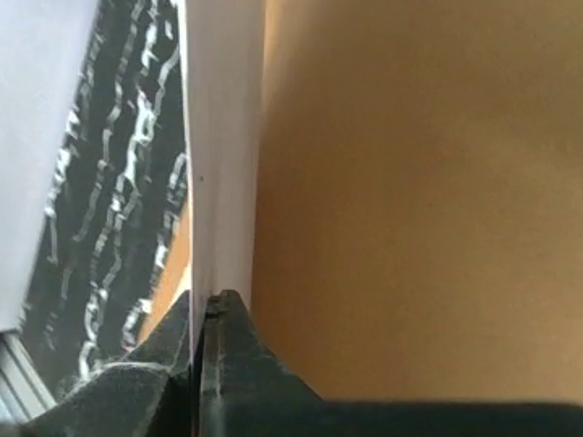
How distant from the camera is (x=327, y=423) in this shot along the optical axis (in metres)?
0.033

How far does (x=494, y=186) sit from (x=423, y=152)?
0.127 feet

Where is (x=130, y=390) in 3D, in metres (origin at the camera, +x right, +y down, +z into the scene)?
(-0.020, 0.022, 0.087)

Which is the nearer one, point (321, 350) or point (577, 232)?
point (577, 232)

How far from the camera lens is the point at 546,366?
287mm

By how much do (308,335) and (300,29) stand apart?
16.4cm

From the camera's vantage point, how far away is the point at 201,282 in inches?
5.26

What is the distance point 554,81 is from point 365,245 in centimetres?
11.5

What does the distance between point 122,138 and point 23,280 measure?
0.199 metres

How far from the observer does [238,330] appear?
0.115 meters

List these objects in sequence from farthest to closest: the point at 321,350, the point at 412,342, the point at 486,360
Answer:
the point at 321,350 > the point at 412,342 > the point at 486,360

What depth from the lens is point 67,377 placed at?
0.570m

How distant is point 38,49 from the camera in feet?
1.739

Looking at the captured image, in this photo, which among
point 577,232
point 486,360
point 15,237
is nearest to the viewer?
point 577,232

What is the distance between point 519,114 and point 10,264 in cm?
47.2

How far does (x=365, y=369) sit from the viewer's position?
1.142 feet

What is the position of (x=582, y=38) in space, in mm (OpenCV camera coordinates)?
(111, -69, 278)

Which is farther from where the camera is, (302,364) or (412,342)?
(302,364)

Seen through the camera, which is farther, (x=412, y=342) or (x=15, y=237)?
(x=15, y=237)

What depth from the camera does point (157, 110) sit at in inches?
18.63

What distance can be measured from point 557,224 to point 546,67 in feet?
0.206

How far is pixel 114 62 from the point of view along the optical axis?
51.2 centimetres

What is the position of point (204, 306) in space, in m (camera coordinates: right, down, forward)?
(-0.016, 0.016, 0.129)
